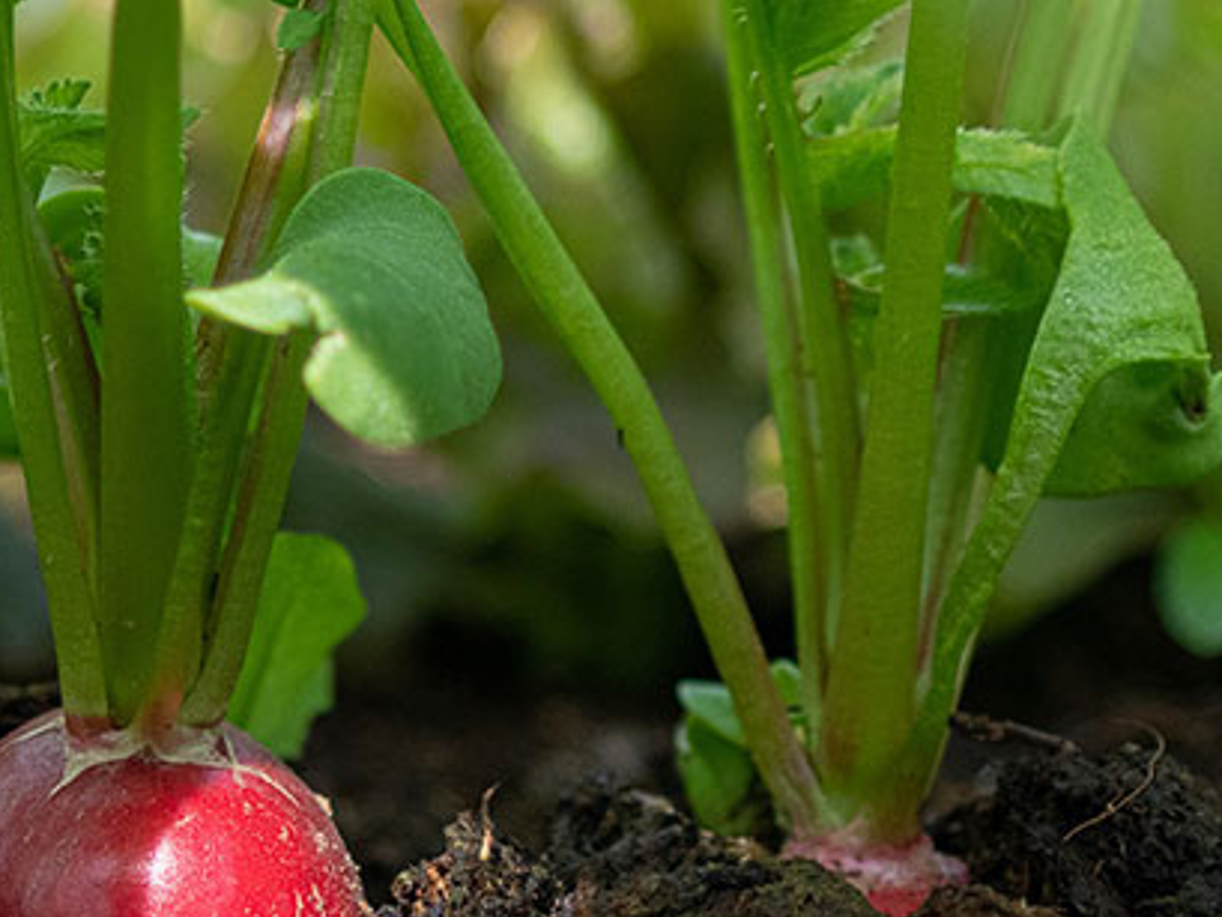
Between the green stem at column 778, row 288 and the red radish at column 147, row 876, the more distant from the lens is the green stem.
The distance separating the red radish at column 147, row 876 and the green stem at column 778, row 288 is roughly 3 inches.
